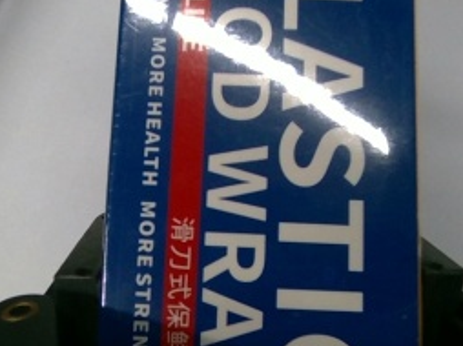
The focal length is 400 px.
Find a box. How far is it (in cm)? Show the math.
Pixel: (259, 315)
Edge pixels: (108, 203), (416, 203)
Apparent size = 416 - 108 = 308 px
Actual size ≈ 4.8 cm
Distance from the camera = focal length · actual size / apparent size = 400 · 4.8 / 308 = 6.2 cm
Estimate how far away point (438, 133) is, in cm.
19.9
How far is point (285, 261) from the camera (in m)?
0.061
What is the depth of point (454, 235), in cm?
18.8
